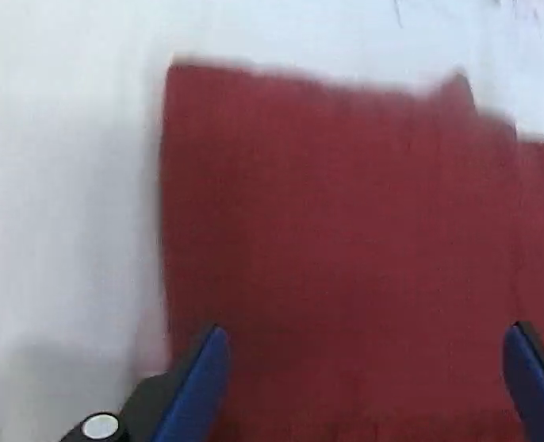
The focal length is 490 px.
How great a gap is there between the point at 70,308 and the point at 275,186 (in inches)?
4.52

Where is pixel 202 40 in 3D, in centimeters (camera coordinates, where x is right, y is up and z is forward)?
(-4.3, 10.2, 26.7)

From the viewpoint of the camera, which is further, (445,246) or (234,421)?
(445,246)

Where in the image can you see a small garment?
(366,232)

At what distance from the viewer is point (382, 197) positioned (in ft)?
0.903

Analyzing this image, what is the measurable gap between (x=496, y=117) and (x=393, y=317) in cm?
22.7

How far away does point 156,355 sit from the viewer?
19.3 cm

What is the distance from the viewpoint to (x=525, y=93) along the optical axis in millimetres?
420

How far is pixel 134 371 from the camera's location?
0.185 m

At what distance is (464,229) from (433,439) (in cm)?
13.6

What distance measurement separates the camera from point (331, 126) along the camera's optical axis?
279 millimetres

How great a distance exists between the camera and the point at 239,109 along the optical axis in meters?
0.251

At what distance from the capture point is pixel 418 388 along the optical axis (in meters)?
0.239

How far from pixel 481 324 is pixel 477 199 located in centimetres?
9.0

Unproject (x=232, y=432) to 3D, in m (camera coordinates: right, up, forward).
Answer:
(-0.019, -0.087, 0.190)

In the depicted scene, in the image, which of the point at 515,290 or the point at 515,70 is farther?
the point at 515,70

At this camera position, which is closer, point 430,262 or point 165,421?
point 165,421

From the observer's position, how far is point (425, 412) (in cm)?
23.6
